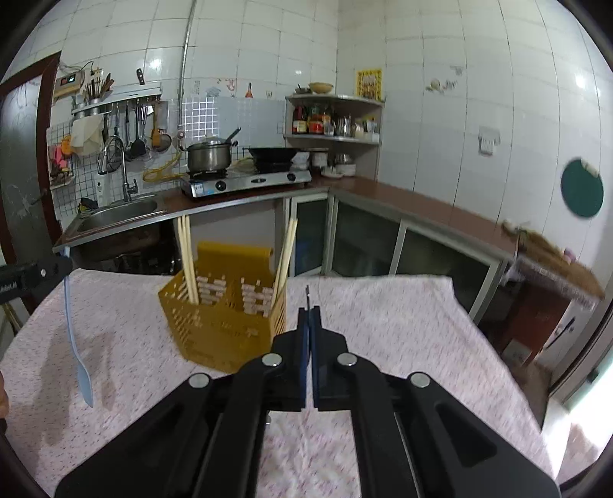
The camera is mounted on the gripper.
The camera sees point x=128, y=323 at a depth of 341 mm.
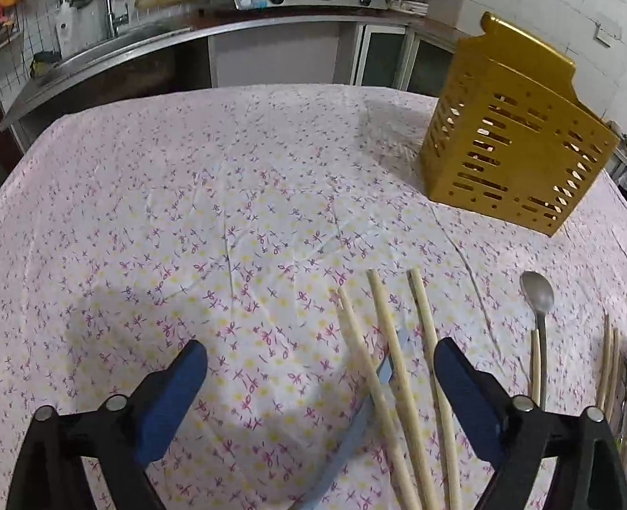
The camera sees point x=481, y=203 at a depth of 225 mm.
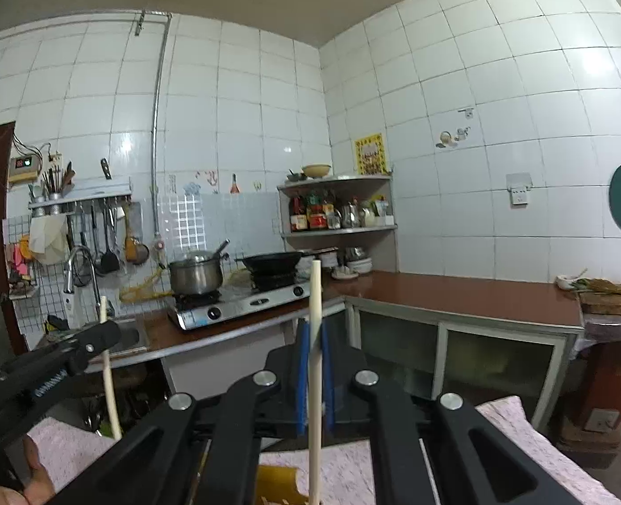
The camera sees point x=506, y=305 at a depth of 882 mm.
